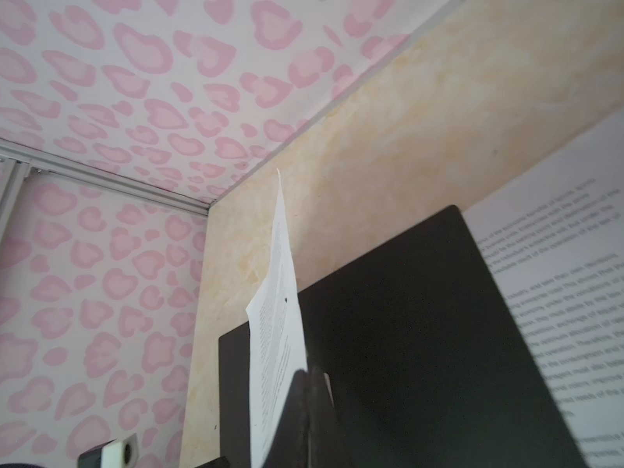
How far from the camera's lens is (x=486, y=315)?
0.21 meters

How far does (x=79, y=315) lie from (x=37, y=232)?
189 millimetres

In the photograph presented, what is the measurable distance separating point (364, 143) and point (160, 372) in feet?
2.28

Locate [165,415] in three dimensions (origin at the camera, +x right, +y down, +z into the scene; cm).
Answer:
(-36.2, 41.8, 63.3)

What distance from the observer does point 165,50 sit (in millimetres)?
366

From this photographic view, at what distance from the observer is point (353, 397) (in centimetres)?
27.9

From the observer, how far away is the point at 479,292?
0.21 metres

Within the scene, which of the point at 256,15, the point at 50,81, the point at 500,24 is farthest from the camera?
the point at 50,81

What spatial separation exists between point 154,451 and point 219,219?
0.53 meters

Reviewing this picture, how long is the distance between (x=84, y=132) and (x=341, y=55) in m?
0.52

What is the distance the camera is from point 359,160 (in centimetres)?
34.5

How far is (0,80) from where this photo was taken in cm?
40.4

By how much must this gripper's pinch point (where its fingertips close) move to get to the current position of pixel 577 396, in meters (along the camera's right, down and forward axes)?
(0.168, 0.043, 0.071)

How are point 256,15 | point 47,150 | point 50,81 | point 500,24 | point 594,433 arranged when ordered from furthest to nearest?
point 47,150 > point 50,81 > point 256,15 > point 500,24 > point 594,433

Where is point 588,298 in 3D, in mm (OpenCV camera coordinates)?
(176, 39, 170)

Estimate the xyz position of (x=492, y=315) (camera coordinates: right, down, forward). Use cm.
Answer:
(13.9, 5.9, 20.5)

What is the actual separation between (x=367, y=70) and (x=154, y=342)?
2.389 feet

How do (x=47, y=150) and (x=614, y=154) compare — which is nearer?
(x=614, y=154)

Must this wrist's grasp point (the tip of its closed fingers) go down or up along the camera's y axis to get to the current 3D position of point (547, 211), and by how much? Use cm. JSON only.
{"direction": "up", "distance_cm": 6.6}

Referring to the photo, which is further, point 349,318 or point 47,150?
point 47,150

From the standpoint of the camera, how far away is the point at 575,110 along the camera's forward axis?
195mm

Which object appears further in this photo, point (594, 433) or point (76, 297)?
point (76, 297)

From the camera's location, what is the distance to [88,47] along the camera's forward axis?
0.36 metres

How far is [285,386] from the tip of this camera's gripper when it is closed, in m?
0.03

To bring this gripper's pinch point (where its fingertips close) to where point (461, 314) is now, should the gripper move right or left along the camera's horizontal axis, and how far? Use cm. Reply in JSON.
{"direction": "right", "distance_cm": 12.7}

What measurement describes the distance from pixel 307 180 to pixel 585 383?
354 millimetres

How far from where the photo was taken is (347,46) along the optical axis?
0.36 metres
